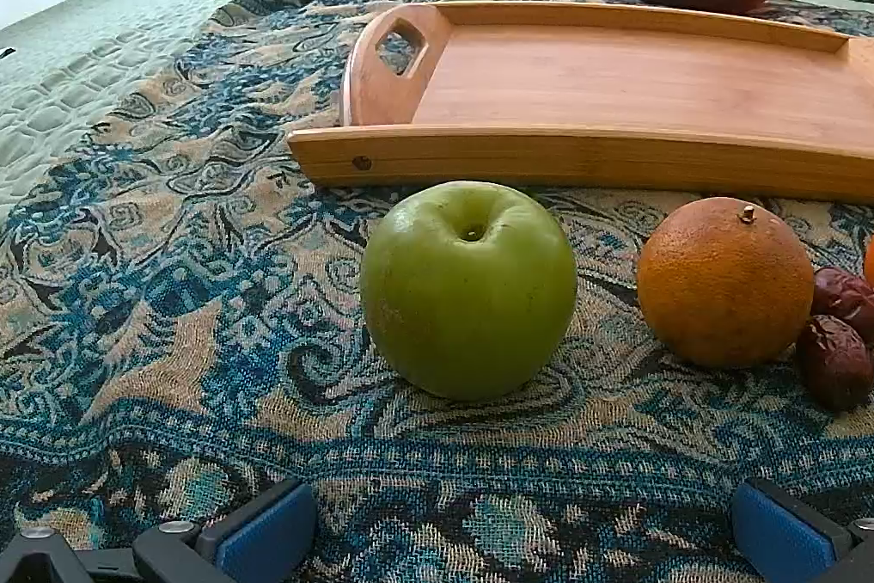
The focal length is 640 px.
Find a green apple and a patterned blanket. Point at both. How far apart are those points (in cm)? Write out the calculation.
Green apple: pixel (469, 289), depth ≈ 14.2 cm
Patterned blanket: pixel (188, 343), depth ≈ 17.8 cm
Gap in the image plane ≈ 9.2 cm
Depth gap = 17.8 - 14.2 = 3.6 cm
Distance = √(gap in the image plane² + depth gap²) = √(9.2² + 3.6²) = 9.9 cm
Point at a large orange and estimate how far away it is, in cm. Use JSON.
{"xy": [725, 283], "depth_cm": 16.1}
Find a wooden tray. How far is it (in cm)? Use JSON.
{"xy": [661, 89], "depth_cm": 33.2}
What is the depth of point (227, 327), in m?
0.19
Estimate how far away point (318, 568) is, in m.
0.13
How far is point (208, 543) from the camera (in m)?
0.09
